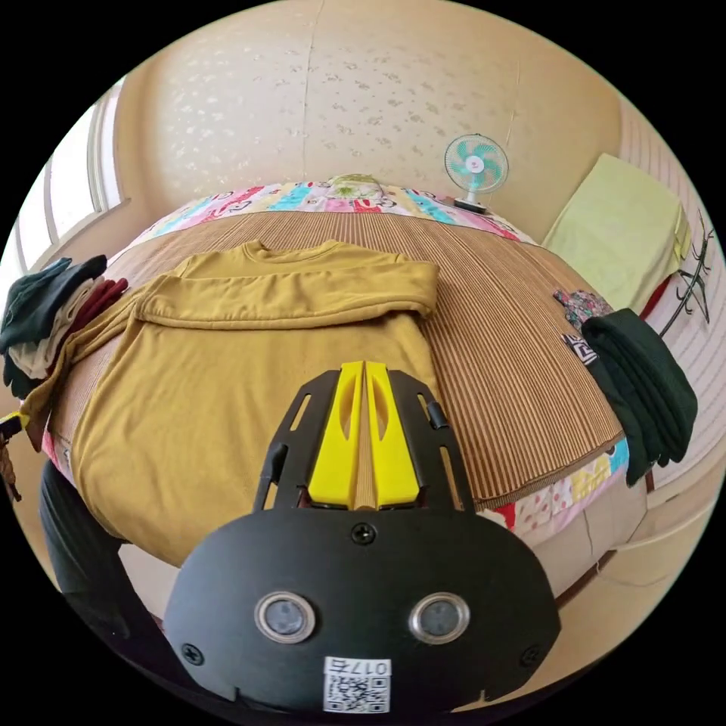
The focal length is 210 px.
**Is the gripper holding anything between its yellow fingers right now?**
No, nothing held

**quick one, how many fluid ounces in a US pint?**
There are 16 US fluid ounces in a US pint.

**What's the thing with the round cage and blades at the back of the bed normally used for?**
Blowing air to cool people

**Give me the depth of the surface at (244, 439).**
approximately 18.6 centimetres

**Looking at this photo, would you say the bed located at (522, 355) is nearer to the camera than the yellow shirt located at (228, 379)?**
no

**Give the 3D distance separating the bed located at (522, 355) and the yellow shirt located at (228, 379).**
approximately 44.4 centimetres

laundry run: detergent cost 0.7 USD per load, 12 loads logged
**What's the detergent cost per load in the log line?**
The detergent cost is 0.7 USD per load.

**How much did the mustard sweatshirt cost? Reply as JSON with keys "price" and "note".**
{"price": null, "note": "can't tell the price from the photo"}

